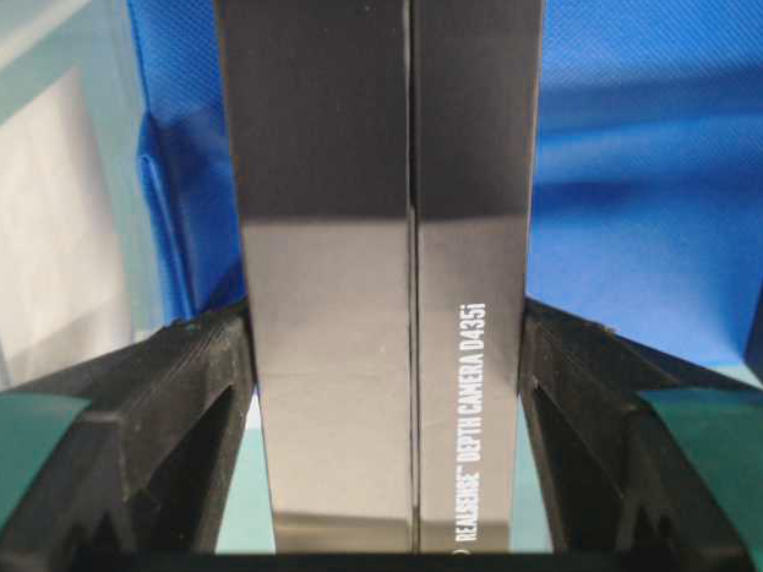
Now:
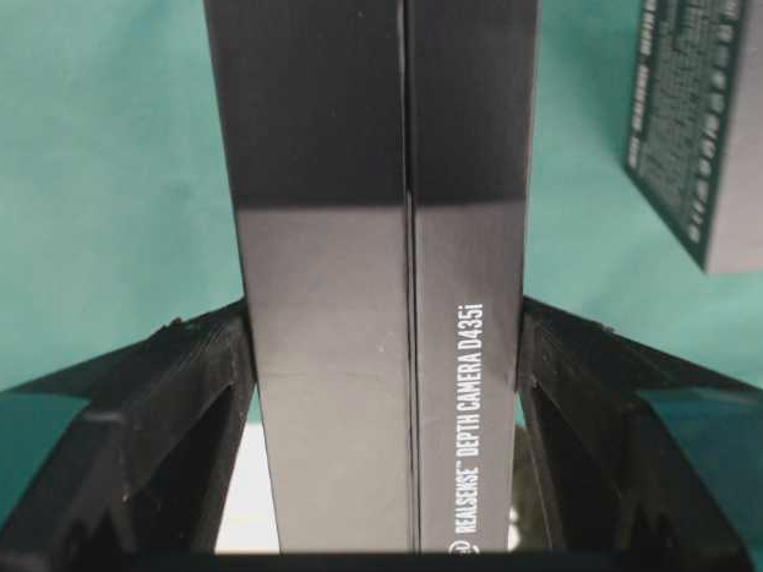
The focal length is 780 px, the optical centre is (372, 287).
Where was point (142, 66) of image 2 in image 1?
out of view
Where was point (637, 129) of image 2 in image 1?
out of view
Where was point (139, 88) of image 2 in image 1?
out of view
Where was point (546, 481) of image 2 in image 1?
on the gripper
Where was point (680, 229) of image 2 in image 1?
out of view
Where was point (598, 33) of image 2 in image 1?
out of view
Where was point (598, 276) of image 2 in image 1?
out of view
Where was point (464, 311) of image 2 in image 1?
moved
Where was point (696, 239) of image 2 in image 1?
out of view
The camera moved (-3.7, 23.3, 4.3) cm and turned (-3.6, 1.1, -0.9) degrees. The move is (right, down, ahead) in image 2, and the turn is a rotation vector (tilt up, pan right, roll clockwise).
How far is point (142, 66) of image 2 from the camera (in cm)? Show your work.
Same point in image 1: out of view, so can't triangulate
Depth ≈ 31.9 cm
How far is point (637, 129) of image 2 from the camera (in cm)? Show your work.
Same point in image 1: out of view, so can't triangulate
Depth ≈ 33.9 cm
